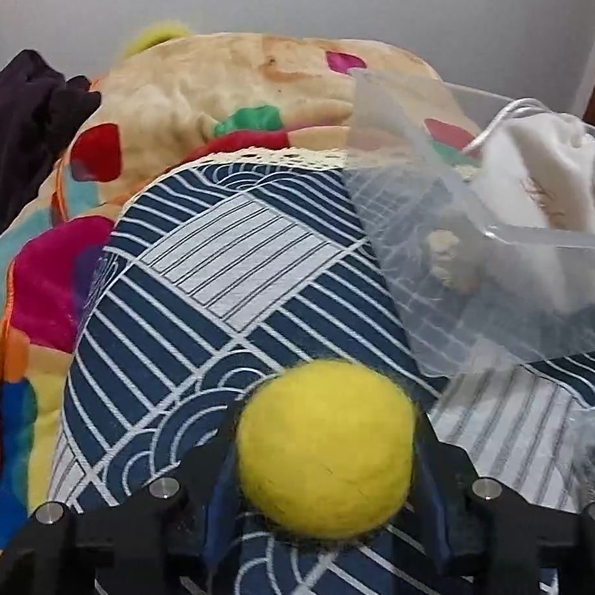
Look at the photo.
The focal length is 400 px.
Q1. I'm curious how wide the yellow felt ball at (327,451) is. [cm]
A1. 4.4 cm

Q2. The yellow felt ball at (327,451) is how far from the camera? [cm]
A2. 8.5 cm

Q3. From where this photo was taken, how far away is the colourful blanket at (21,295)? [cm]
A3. 30.1 cm

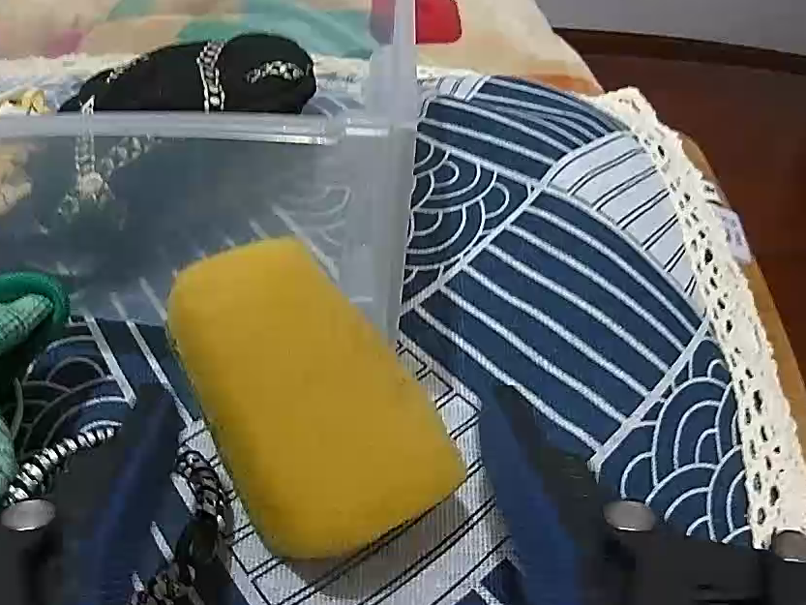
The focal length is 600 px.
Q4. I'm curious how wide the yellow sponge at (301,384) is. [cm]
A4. 3.8 cm

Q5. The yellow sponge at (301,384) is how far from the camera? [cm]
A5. 10.6 cm

